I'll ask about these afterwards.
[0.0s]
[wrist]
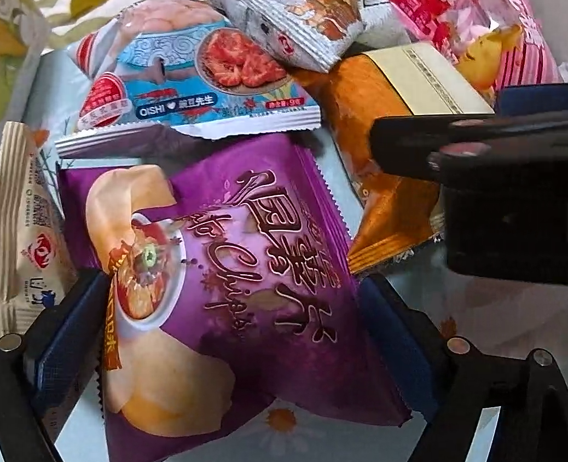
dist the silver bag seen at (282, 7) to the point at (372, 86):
53 millimeters
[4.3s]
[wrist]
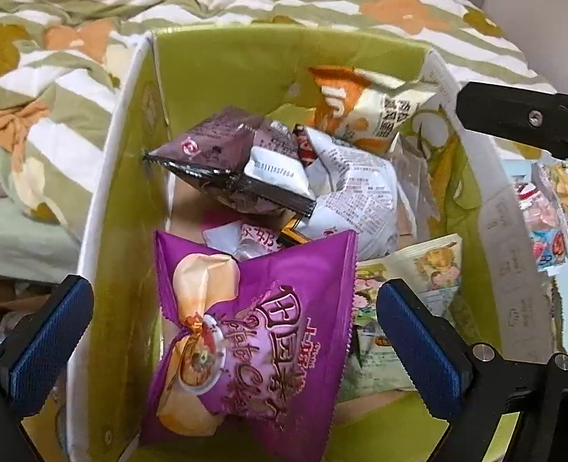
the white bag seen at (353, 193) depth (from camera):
220 millimeters
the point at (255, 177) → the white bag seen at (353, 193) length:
66 millimeters
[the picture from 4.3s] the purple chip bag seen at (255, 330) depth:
135 millimeters
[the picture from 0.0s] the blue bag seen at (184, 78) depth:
126 millimeters
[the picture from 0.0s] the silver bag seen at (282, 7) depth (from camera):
122 millimeters
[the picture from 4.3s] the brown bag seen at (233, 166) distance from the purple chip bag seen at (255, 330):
110 millimeters
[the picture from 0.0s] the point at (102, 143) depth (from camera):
119 millimeters
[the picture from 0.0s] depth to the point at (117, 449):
75 millimeters
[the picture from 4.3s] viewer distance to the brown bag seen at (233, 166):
206 millimeters
